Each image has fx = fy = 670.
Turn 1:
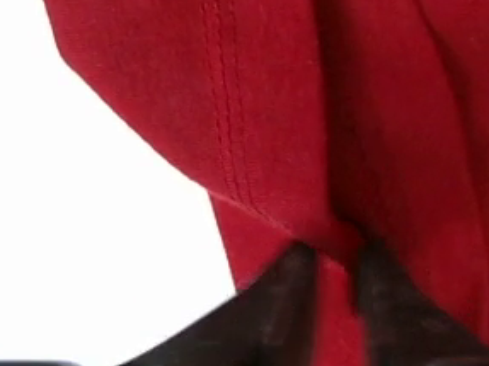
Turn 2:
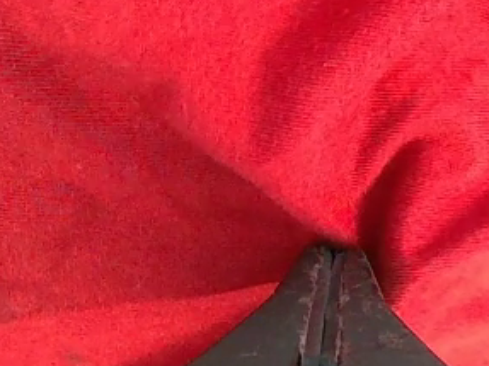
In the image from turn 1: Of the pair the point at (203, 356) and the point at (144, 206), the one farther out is the point at (144, 206).
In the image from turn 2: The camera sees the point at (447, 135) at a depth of 5.2 in.
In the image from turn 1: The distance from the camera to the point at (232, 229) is 7.2 in.
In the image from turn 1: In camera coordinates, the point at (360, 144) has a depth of 5.7 in.
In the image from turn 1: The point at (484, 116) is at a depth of 5.5 in.
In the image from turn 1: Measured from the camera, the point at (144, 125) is 6.1 in away.
